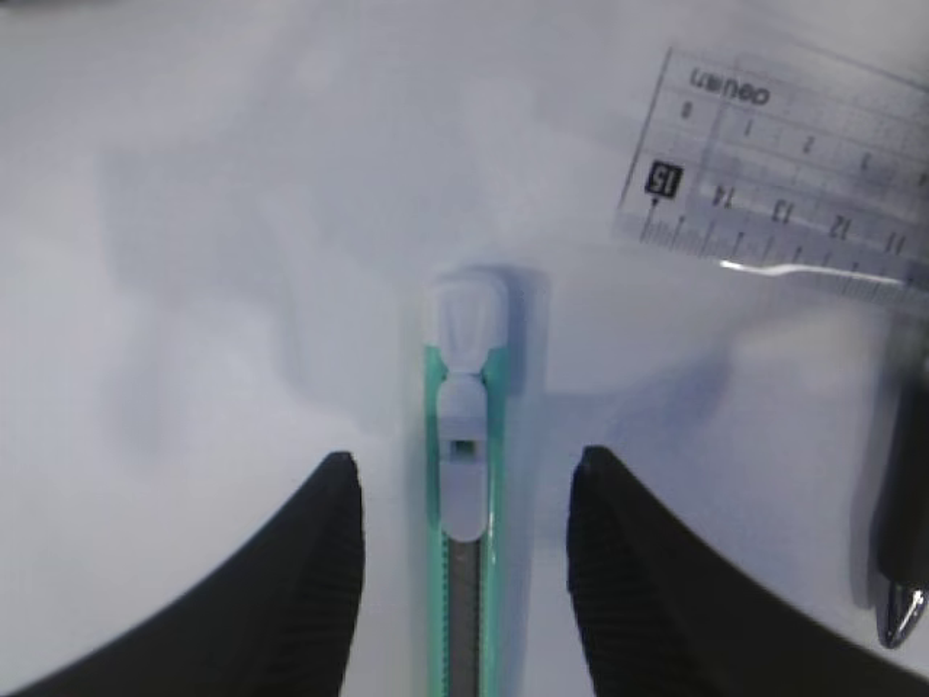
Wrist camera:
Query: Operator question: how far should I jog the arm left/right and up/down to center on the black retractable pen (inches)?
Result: Right by 3.3 inches and down by 0.7 inches
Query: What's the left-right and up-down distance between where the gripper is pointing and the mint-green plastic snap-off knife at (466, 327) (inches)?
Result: Right by 0.1 inches and up by 0.7 inches
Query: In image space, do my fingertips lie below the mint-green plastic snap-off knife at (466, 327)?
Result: Yes
